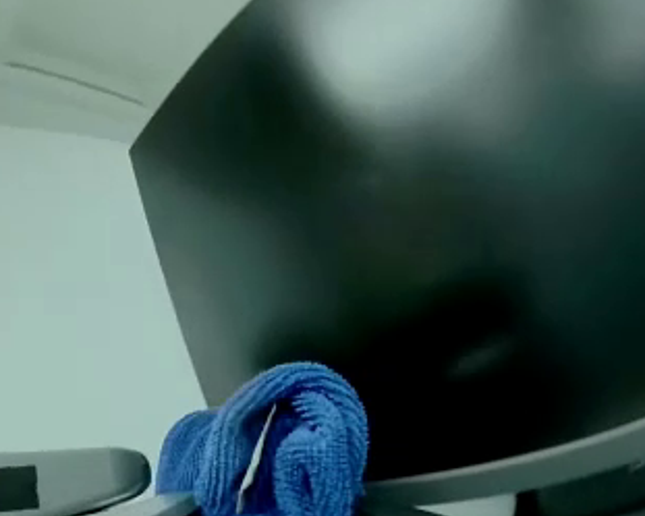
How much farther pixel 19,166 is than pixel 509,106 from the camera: 37 inches.
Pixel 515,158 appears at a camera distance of 5 inches.
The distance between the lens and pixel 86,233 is 47 inches.
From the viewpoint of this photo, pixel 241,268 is 8 inches away.
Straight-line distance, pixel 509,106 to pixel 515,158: 1 inch.
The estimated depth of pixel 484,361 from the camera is 5 inches.
